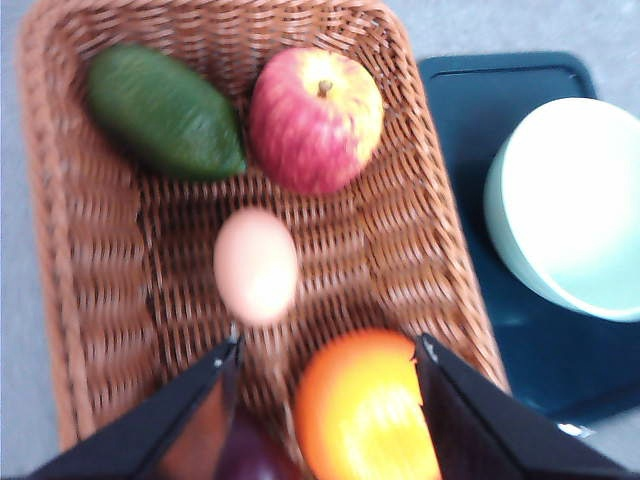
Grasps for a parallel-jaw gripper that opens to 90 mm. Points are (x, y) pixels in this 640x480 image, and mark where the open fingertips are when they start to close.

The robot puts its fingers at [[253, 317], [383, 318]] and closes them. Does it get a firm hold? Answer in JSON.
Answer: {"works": false, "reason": "finger_hits_object"}

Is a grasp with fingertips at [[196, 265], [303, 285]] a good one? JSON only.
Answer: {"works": true}

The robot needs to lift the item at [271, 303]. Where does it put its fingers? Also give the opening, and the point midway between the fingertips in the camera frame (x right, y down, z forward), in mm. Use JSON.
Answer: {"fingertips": [[191, 273], [308, 268]], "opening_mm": 65, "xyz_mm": [-45, 18, 253]}

